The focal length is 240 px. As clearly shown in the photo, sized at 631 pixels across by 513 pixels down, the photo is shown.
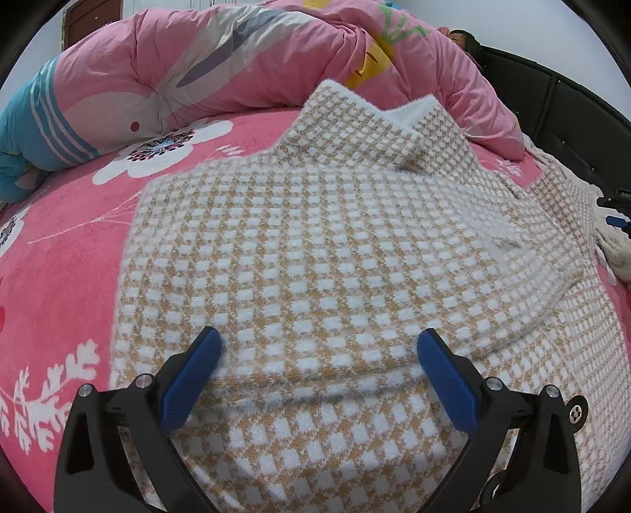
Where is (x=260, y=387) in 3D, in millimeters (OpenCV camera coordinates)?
(-24, 52, 93)

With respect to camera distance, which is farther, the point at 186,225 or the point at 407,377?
the point at 186,225

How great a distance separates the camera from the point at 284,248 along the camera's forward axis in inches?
5.45

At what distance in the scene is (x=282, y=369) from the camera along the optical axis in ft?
0.321

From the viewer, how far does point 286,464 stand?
0.076 m

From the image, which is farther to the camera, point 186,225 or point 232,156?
point 232,156

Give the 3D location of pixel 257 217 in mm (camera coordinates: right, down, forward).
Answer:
(-38, -33, 155)

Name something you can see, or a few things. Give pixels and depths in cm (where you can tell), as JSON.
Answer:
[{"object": "pink floral sheet", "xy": [59, 276]}, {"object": "large knit sweater", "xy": [316, 237], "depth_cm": 14.6}, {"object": "bulky pink quilt", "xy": [197, 79], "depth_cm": 29.8}, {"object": "black headboard", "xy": [552, 99]}]

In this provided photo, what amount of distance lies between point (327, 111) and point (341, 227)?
15.0cm

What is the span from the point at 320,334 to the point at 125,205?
0.237 m

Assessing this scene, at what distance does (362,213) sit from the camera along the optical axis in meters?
0.163

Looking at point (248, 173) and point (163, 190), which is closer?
point (163, 190)

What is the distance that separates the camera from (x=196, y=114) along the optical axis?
35.7 centimetres

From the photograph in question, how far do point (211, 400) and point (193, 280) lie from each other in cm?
6.4

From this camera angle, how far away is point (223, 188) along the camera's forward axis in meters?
0.167

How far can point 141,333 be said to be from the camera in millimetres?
97

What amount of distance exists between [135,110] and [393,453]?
1.831ft

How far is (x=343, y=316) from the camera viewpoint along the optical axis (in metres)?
0.117
